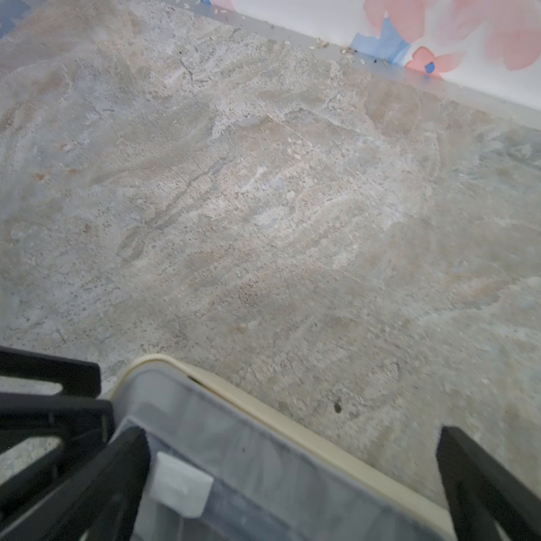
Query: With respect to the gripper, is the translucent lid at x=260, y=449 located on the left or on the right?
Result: left
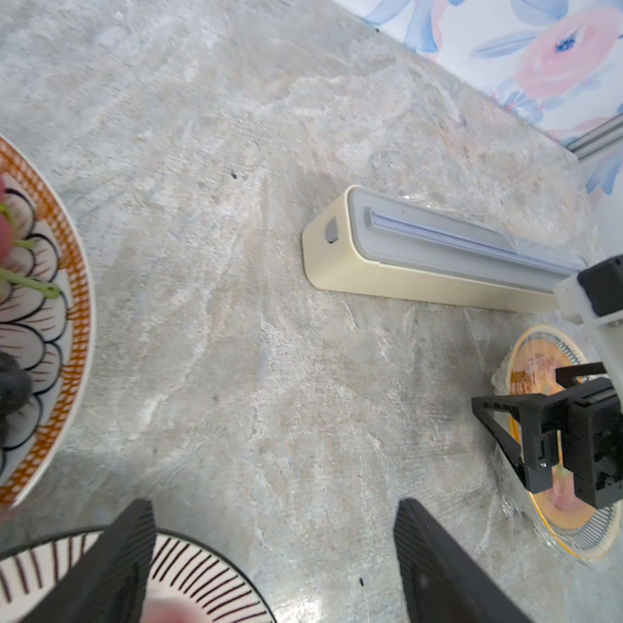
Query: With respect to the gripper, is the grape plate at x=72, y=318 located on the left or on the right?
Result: left
